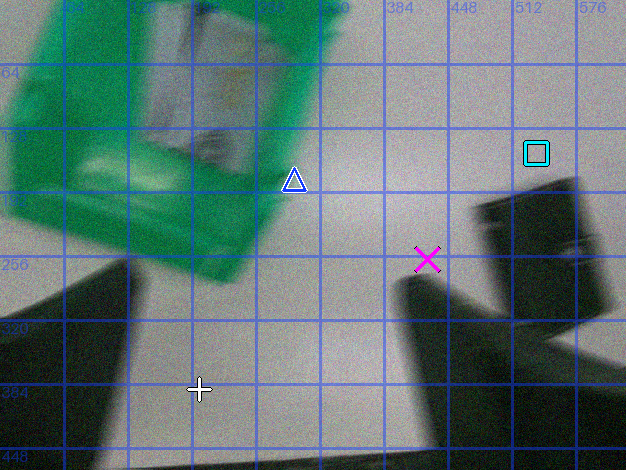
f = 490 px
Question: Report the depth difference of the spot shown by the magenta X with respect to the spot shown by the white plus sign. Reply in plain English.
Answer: Relative to the spot shown by the white plus sign, the spot shown by the magenta X is further back by 0.052 m.

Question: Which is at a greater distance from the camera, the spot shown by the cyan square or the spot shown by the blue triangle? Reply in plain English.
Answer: Between the spot shown by the cyan square and the spot shown by the blue triangle, the one lying at greater depth is the spot shown by the cyan square.

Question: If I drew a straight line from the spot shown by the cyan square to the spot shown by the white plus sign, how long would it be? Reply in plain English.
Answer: The direct distance between the spot shown by the cyan square and the spot shown by the white plus sign works out to 0.296 m.

